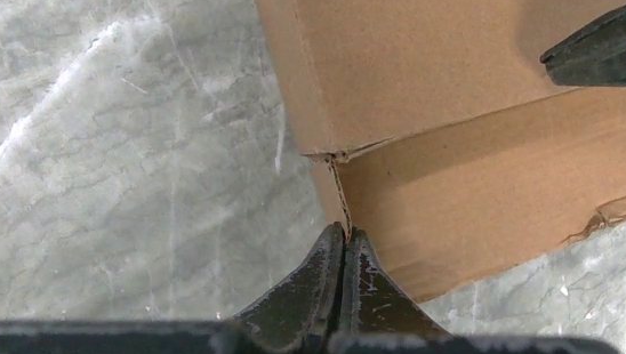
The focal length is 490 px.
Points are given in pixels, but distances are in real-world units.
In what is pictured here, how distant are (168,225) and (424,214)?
8.9 centimetres

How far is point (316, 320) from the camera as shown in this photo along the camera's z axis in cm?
8.0

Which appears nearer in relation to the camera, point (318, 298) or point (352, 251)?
point (318, 298)

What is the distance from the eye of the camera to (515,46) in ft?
0.410

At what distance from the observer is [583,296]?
199 millimetres

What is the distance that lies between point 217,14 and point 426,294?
0.403 ft

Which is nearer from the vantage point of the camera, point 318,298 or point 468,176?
point 318,298

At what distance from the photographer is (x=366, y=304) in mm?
86

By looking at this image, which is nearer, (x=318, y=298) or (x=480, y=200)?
(x=318, y=298)

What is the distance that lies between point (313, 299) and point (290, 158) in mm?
92

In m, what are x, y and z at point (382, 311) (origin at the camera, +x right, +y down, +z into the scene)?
(0.012, 0.023, 0.083)

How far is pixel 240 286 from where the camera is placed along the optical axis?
17.6 centimetres

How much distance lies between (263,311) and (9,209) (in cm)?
11.7

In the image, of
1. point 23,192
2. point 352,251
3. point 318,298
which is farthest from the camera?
point 23,192

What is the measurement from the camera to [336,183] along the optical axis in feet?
0.537

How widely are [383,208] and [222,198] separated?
56 mm

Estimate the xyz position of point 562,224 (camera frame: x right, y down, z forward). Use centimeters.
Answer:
(9.8, 1.9, 18.4)

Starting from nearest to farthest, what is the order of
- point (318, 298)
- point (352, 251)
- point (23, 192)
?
1. point (318, 298)
2. point (352, 251)
3. point (23, 192)

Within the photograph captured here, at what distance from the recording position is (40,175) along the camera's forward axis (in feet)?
0.543

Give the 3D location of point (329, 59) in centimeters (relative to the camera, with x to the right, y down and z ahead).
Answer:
(0.4, -2.8, 11.9)

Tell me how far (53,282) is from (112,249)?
20 mm

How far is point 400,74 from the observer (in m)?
0.121

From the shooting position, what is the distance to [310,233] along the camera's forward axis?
179 millimetres
